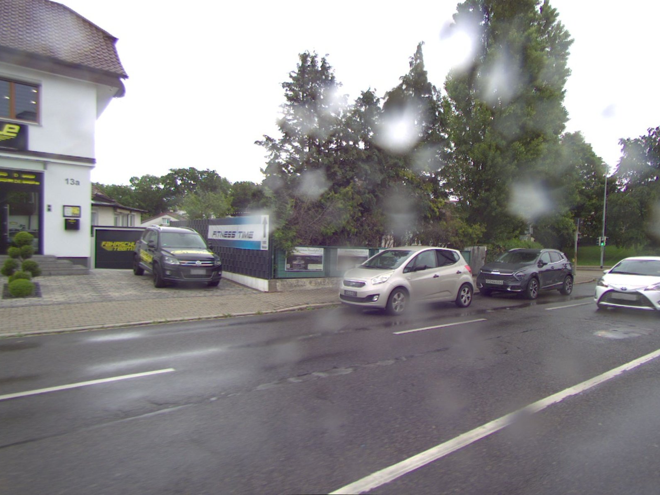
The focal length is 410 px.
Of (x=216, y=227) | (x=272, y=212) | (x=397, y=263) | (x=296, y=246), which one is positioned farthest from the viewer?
(x=216, y=227)

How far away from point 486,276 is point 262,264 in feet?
24.4

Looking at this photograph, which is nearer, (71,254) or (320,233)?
(320,233)

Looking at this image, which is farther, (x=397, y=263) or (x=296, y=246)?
(x=296, y=246)

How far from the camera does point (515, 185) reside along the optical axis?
1951cm

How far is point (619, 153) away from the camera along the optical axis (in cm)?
5339

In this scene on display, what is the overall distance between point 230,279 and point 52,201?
20.9 feet

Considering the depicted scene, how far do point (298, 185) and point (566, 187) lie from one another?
58.2 feet

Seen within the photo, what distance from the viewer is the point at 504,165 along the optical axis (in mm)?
18522

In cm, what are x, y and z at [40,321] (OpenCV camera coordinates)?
(-508, 124, 718)

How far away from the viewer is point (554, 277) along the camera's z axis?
47.1 feet

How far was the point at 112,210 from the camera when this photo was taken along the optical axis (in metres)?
31.3

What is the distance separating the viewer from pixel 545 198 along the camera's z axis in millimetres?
26305

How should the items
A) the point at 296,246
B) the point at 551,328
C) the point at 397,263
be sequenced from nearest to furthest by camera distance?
the point at 551,328 < the point at 397,263 < the point at 296,246

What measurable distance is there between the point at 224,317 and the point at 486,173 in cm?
1470

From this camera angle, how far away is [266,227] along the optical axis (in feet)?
39.5

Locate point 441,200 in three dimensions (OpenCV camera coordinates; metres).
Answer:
(4.90, -2.00, 17.86)

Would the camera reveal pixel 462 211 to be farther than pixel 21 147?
Yes

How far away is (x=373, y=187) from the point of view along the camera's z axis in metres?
15.6

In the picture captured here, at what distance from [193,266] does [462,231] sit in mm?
11647

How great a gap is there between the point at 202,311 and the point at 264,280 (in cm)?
331

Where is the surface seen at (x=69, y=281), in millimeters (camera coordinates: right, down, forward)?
(-6980, 885, 10979)

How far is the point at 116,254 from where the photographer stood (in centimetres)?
2121
